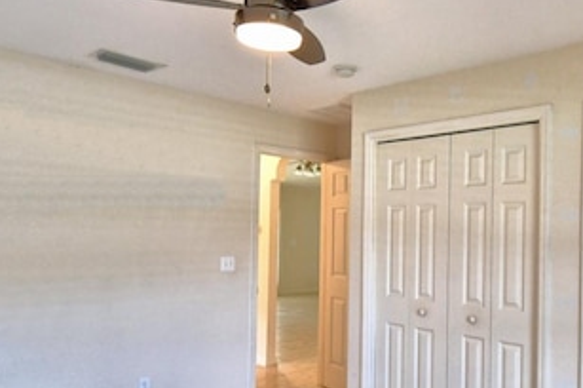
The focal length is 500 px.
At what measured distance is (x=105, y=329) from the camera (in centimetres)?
348

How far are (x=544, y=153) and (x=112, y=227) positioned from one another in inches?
108

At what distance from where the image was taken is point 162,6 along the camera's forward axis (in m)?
2.45

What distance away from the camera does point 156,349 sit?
3657mm

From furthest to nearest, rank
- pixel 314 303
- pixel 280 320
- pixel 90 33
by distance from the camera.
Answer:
pixel 314 303 → pixel 280 320 → pixel 90 33

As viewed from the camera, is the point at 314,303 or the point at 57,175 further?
the point at 314,303

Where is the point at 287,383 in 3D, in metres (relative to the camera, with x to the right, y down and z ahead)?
(-0.01, 1.79, 4.67)

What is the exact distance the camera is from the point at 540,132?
2.51 meters

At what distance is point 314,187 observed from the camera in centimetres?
1111

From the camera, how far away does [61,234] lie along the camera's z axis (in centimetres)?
337

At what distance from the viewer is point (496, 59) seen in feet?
8.85

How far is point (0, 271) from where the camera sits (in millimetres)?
3168

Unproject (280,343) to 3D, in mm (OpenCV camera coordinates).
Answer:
(-99, 1896, 6294)

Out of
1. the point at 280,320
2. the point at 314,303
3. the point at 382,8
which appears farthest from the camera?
the point at 314,303

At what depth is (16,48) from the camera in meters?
3.23

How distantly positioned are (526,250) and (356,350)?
143 cm

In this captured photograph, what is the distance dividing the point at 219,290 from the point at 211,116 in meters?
1.31

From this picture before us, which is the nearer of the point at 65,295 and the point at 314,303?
the point at 65,295

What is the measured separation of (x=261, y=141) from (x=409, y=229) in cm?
156

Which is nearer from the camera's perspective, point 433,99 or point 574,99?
point 574,99

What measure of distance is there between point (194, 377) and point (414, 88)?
2606 mm

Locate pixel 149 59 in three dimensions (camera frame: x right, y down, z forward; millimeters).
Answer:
(-797, -777, 3239)

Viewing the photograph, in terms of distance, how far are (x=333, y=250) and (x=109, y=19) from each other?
256cm
